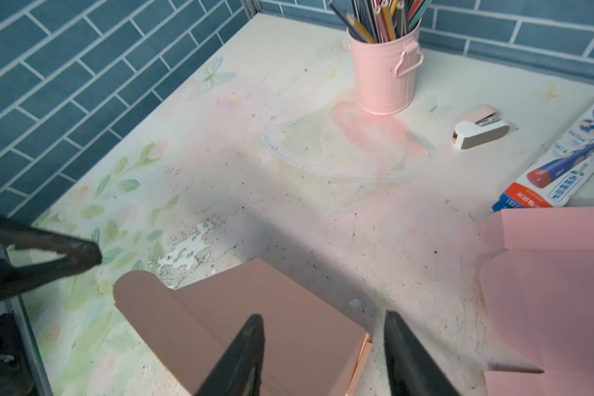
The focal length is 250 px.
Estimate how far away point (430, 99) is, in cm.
40.1
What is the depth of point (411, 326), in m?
0.264
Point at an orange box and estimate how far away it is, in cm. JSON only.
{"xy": [194, 316], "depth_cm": 18.8}
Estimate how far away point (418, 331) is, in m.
0.260
